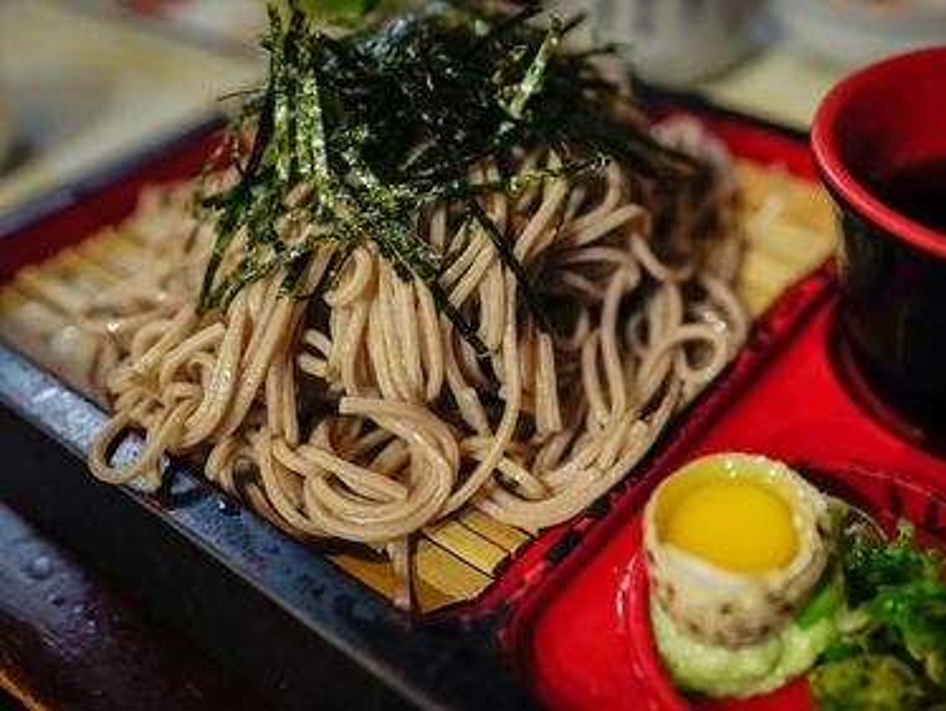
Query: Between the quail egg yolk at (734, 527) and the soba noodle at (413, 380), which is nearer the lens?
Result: The quail egg yolk.
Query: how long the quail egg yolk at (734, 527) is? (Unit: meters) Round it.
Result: ~0.02 m.
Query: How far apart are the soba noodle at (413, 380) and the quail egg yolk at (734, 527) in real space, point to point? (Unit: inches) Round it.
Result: ~3 in.
